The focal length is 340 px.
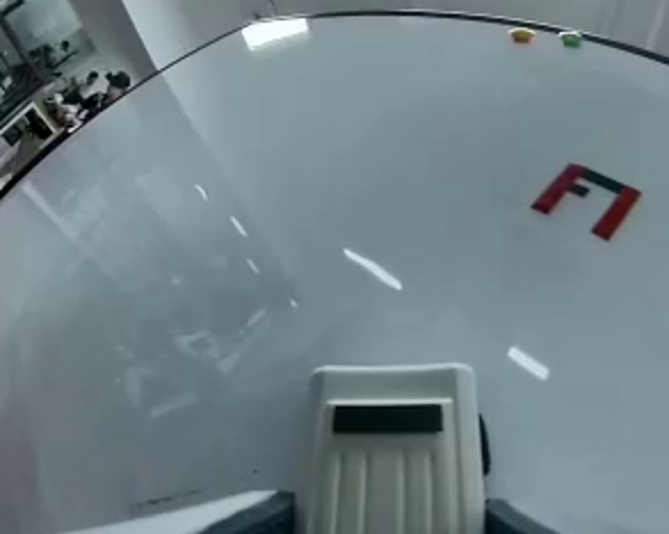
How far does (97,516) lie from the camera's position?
0.131 metres

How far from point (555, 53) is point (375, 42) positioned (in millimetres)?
241

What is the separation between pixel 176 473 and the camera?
135 mm

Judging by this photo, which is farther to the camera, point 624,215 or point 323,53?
point 323,53

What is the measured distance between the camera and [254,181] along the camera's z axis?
27.0 centimetres

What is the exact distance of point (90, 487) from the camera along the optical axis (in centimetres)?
14.3

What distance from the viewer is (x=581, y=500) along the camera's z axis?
81 millimetres

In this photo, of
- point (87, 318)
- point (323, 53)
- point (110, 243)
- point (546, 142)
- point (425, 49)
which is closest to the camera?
point (546, 142)

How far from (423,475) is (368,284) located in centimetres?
10.3

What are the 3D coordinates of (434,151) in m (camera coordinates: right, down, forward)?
(0.067, -0.081, 0.231)

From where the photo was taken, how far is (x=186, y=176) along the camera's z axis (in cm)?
32.0

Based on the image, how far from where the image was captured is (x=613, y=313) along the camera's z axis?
0.120 meters

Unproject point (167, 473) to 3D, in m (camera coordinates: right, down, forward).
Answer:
(-0.080, 0.090, 0.136)

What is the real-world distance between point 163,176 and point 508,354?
0.348 metres

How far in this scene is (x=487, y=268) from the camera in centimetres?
15.6

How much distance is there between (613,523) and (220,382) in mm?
174

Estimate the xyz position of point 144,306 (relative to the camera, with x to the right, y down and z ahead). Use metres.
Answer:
(-0.123, 0.023, 0.215)

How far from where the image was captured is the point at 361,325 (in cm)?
15.6

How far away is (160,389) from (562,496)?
18.9 cm

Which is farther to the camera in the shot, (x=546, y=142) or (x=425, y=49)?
(x=425, y=49)

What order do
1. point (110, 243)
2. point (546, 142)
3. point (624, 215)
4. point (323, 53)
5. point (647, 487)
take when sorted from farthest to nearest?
point (323, 53), point (110, 243), point (546, 142), point (624, 215), point (647, 487)

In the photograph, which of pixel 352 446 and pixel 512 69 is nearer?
pixel 352 446

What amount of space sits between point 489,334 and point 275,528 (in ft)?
0.358
